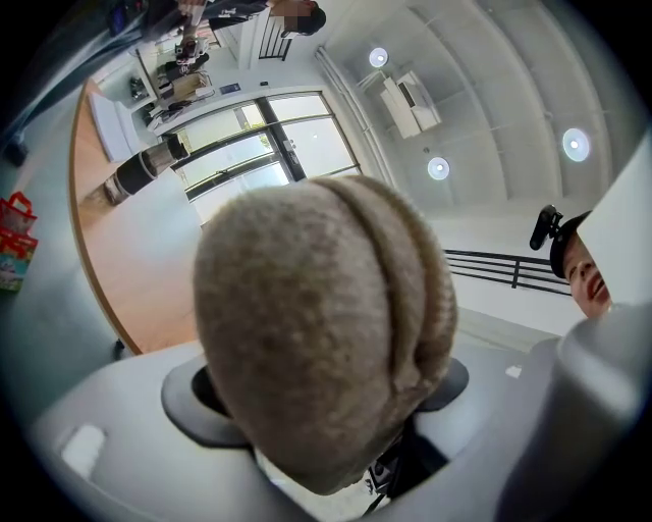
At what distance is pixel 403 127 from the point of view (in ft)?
9.383

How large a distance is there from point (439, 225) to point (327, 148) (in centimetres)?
367.2

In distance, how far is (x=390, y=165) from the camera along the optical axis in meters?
3.489

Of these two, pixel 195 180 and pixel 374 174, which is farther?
pixel 374 174

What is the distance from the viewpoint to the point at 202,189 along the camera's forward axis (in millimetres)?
2528

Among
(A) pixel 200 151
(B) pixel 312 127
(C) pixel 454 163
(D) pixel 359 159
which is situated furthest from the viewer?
(D) pixel 359 159

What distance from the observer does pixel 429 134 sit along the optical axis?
272.3 centimetres

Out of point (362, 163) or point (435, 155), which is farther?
point (362, 163)

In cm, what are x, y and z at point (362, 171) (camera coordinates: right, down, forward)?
(103.0, -244.0, 398.2)

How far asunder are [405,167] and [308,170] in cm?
271.0

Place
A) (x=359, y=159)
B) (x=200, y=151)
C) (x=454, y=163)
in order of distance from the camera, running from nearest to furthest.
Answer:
(x=200, y=151), (x=454, y=163), (x=359, y=159)

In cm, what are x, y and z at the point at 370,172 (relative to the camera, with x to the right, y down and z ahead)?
(119.9, -229.4, 376.7)

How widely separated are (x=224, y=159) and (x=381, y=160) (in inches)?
148.23

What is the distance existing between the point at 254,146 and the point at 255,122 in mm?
667

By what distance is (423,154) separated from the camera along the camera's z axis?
311.7 cm

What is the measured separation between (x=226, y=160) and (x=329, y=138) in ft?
8.759

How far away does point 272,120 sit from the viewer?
9.311ft

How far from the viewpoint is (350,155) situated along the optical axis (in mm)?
3846

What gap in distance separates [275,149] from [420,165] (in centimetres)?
366.6

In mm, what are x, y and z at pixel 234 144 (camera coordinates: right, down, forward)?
(-2030, -2528, 2669)

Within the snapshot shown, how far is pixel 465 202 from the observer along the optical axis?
2.842 metres

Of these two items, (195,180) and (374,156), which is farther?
(374,156)

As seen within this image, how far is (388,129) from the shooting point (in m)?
3.388
